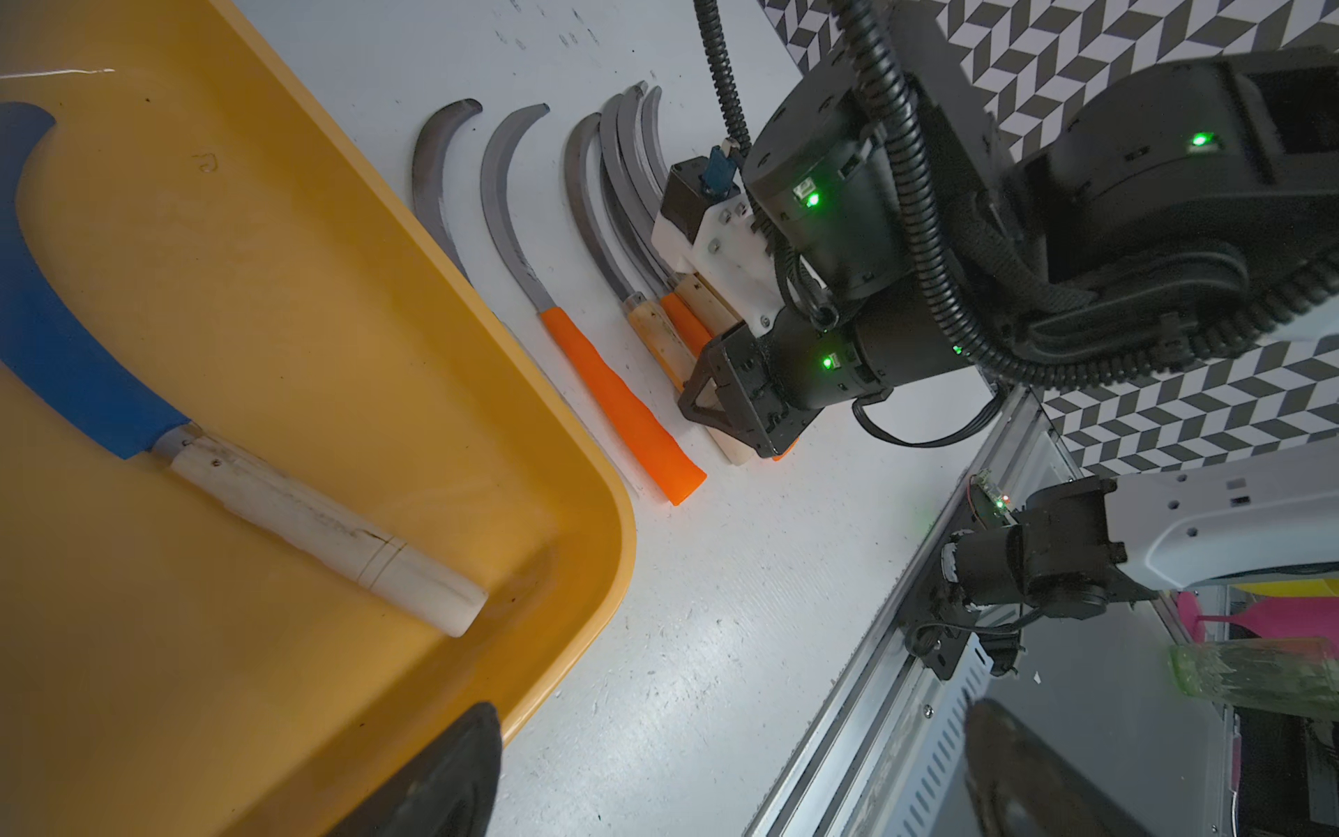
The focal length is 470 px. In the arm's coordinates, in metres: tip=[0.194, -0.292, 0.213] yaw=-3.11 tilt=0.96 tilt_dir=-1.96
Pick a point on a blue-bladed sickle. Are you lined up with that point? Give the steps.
Blue-bladed sickle: pixel (290, 508)
Where the gripper would land, going straight down: (554, 670)
Offset right in the picture ≈ -0.102 m
Offset up in the picture ≈ 0.057 m
Picture right, in the arm's axes = (cos(yaw), sin(yaw)) = (cos(-3.11), sin(-3.11)) = (-1.000, -0.032)
Picture up, in the arm's axes = (-sin(yaw), cos(yaw)) = (0.032, -1.000)
Move = offset right × picture right + offset up × picture up = -0.102 × (-1.000, -0.032) + 0.057 × (0.032, -1.000) = (0.104, -0.054) m
Goal = tip + move = (0.194, -0.292) + (0.104, -0.054) = (0.298, -0.346) m
Length of the move = √(0.104² + (-0.054)²) = 0.117 m
Lined up (within 0.02 m)? 0.117 ≥ 0.02, so no
